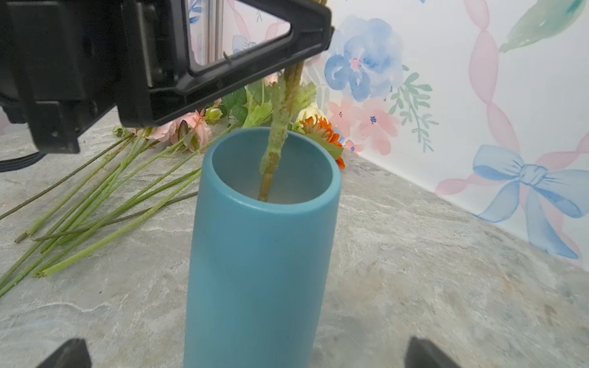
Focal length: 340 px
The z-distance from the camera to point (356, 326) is 36.5 cm.
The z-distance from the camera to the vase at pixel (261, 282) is 16.5 cm.
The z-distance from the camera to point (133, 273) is 35.9 cm.
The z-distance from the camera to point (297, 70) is 14.2 cm.
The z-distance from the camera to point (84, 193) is 43.6 cm.
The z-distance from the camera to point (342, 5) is 60.5 cm.
